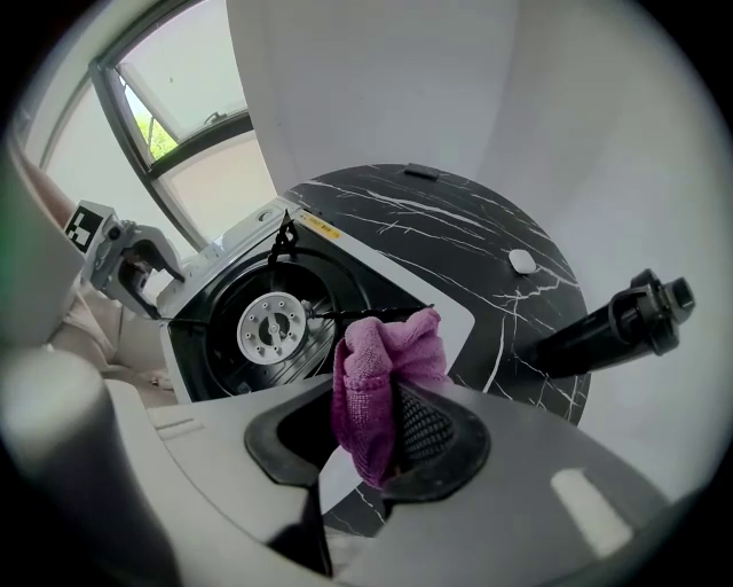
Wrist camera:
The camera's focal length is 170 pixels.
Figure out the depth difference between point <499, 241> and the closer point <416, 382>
21.6 cm
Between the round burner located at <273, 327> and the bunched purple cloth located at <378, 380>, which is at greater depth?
the round burner
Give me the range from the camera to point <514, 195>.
60.0 cm
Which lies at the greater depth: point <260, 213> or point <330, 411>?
point <260, 213>
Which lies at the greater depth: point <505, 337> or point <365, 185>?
point <365, 185>
